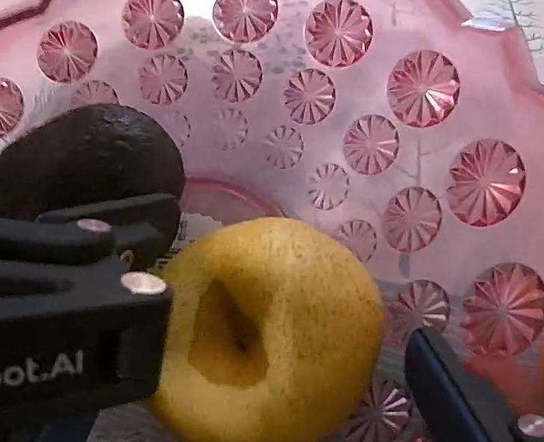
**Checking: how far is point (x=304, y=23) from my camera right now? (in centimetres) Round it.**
Its depth is about 18 cm.

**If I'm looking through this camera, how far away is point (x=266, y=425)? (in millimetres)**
It's 102 mm away.

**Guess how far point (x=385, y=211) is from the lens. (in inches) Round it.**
6 in, roughly.

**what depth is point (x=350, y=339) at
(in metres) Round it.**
Roughly 0.11 m.

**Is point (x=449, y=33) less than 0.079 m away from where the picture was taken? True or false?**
false

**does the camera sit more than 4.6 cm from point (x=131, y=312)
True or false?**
true

